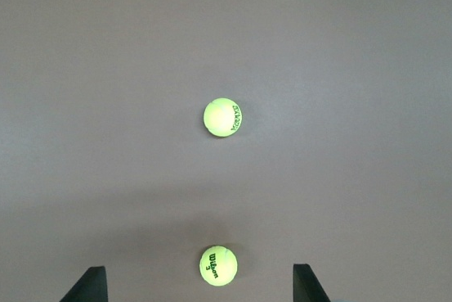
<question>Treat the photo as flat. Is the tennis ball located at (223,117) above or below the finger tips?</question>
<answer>above</answer>
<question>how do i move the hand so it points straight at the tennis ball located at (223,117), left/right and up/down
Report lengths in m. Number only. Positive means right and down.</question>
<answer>[+0.019, -0.080]</answer>
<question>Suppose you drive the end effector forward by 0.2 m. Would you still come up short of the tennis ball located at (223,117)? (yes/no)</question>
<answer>yes</answer>
